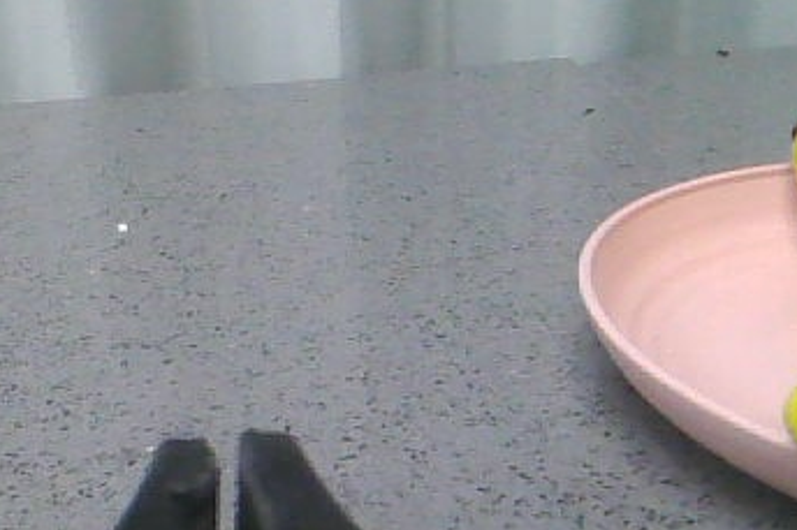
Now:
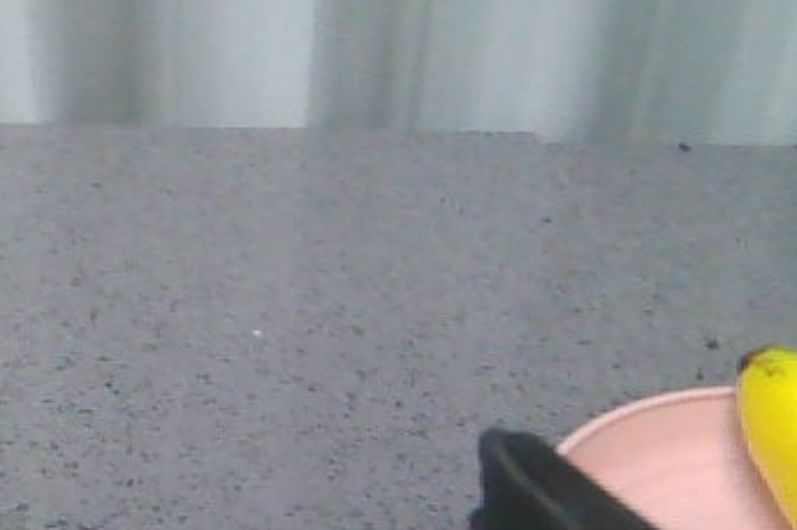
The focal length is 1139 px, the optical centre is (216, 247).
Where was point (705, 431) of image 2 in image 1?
[766, 208]
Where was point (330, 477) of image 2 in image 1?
[389, 298]
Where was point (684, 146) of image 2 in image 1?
[722, 52]
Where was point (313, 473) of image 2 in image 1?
[373, 296]
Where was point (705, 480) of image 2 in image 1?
[773, 249]
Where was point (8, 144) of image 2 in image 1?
[53, 117]
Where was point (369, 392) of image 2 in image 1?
[423, 239]
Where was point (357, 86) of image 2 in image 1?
[388, 28]
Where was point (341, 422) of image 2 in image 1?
[397, 261]
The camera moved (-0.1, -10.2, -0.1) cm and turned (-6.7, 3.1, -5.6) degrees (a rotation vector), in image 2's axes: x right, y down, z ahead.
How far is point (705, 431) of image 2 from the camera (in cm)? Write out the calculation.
In image 1: (766, 208)
Lens distortion: small
Corrected for the turn = (766, 208) rotated by (6.7, -3.1, 5.6) degrees = (704, 127)
Shift in y = 127 - 431 = -304 px
Pixels from centre = 127 - 247 = -120 px
Depth = (focal length * move down - pixels from centre * move ahead) / shift = (1139 * (-10.2) - (-120) * (-0.1)) / (-304) = (-11617.8 - 12) / (-304) = -11629.8 / (-304) = 38.3 cm
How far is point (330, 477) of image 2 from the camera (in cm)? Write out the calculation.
In image 1: (389, 298)
Lens distortion: small
Corrected for the turn = (389, 298) rotated by (6.7, -3.1, 5.6) degrees = (327, 178)
Shift in y = 178 - 477 = -299 px
Pixels from centre = 178 - 247 = -69 px
Depth = (focal length * move down - pixels from centre * move ahead) / shift = (1139 * (-10.2) - (-69) * (-0.1)) / (-299) = (-11617.8 - 6.9) / (-299) = -11624.7 / (-299) = 38.9 cm
